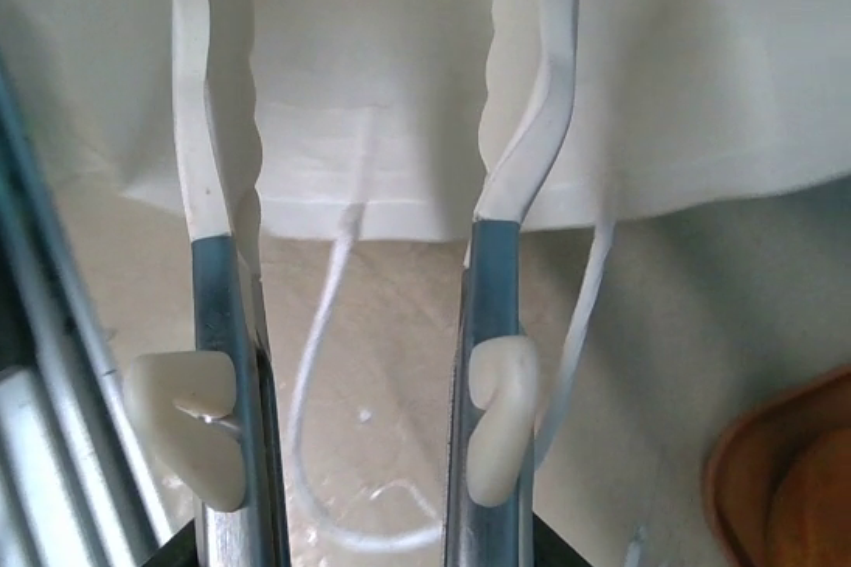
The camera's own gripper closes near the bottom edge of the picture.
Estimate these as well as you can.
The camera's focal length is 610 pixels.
> Where does the brown tray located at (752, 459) sit laterally compared with the fingertips? No need to be exact.
right 13 cm
> From the tips of the fingers, how far forward along the approach axis is the brown tray? No need to be exact.
approximately 9 cm
